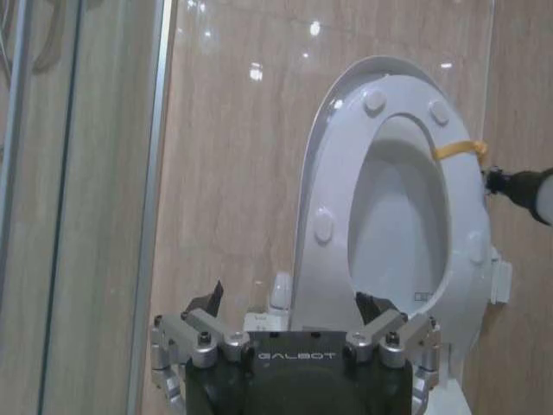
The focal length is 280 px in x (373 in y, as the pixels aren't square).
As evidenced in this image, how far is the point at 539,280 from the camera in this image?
70.7 cm

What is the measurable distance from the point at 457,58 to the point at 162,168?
1.010m

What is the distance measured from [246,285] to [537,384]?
767 mm

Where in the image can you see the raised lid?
[321,174]

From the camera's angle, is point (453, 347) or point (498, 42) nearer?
point (453, 347)

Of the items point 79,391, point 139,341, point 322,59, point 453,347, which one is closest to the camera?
point 453,347

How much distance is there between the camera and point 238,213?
33.18 inches

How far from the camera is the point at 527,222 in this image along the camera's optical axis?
0.759 meters

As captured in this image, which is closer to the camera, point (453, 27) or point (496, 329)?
point (496, 329)

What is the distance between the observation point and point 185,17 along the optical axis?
2.911 feet

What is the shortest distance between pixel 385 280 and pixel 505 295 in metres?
0.481

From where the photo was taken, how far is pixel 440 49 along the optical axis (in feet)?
3.066

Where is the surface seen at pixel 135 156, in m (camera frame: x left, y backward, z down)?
(0.386, -0.760, -0.110)

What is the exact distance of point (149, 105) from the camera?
78.9 centimetres

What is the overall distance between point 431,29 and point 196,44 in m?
0.789

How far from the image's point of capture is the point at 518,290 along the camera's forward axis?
76.2 centimetres

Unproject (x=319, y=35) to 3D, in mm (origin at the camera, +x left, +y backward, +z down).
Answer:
(-141, -915, -432)

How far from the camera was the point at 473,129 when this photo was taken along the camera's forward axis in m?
0.912
